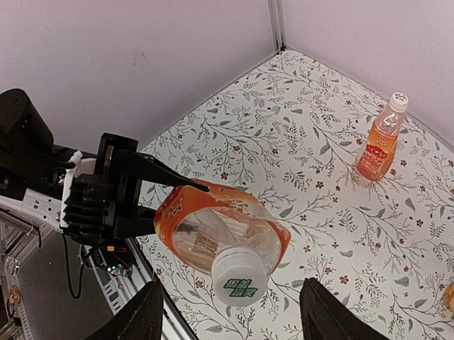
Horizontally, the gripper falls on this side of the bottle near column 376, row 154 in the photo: left
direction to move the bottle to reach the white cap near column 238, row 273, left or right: left
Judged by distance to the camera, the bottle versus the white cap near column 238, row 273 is farther.
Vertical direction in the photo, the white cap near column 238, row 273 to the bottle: up.
